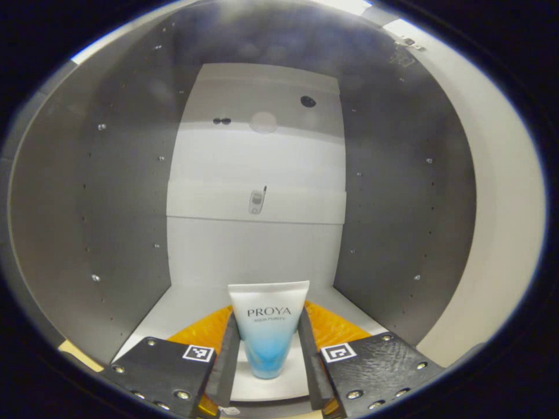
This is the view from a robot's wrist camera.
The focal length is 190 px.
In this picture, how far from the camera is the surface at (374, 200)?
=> 30.5 cm
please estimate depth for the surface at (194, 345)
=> 6.4 cm
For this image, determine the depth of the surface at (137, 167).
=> 20.2 cm
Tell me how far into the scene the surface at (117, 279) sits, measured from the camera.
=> 14.8 cm
